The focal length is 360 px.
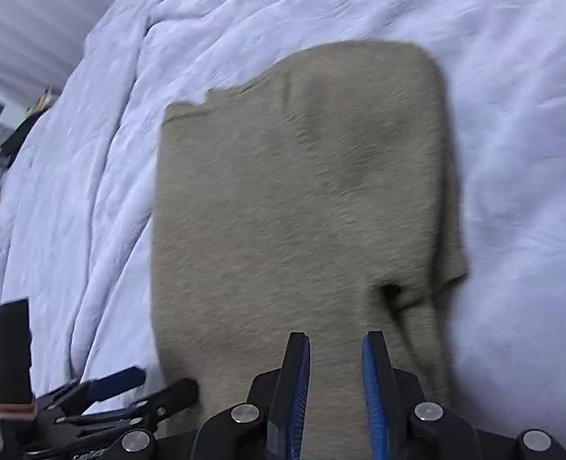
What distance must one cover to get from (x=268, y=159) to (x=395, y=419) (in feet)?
0.59

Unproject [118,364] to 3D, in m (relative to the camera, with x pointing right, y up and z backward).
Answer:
(-0.164, -0.126, -0.307)

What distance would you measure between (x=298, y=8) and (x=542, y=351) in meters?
0.33

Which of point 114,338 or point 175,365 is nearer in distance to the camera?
point 175,365

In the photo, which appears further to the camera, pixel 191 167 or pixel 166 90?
pixel 166 90

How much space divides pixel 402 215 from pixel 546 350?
0.09 meters

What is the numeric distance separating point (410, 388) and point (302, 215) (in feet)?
0.42

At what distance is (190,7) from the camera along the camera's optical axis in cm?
52.3

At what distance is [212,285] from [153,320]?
57mm

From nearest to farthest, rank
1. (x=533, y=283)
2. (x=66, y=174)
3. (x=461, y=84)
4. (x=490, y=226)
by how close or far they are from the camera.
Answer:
(x=533, y=283)
(x=490, y=226)
(x=461, y=84)
(x=66, y=174)

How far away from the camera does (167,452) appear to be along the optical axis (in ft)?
0.23

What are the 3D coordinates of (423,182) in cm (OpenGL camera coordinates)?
(6.9, 2.4, -16.8)

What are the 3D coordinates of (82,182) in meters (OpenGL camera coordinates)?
(-0.338, 0.083, -0.532)

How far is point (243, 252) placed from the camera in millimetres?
213

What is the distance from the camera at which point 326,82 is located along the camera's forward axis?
205 mm

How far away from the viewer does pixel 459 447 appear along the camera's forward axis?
5.8 cm

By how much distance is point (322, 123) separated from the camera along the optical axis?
0.659 feet

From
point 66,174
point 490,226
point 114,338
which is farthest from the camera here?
point 66,174

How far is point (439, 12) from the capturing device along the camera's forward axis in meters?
0.21

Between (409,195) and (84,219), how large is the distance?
0.47m

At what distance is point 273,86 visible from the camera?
0.795 ft

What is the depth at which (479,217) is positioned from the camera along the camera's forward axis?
0.15m
